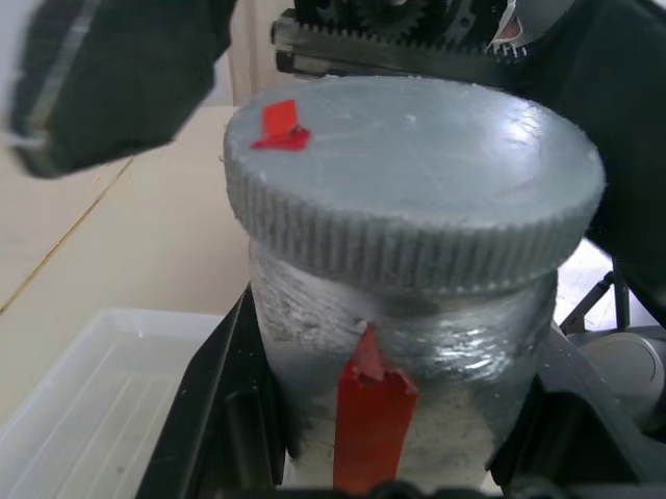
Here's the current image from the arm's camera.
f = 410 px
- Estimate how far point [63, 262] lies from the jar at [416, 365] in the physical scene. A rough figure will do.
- 0.37 meters.
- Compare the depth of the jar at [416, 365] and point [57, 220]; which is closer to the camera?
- The jar at [416, 365].
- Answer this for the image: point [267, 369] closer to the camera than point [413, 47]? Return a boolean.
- True
